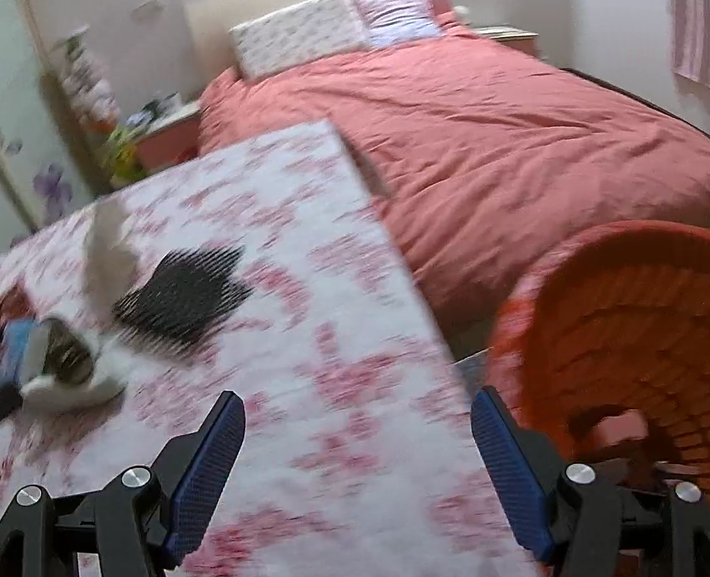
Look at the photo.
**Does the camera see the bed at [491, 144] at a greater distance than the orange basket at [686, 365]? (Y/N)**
Y

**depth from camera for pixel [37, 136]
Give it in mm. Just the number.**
1450

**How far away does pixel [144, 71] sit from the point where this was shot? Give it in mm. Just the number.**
1819

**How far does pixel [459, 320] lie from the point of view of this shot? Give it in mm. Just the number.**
623

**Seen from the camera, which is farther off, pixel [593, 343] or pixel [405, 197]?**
pixel [405, 197]

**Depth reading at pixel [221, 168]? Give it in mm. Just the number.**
415

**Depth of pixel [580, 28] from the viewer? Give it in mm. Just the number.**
2152

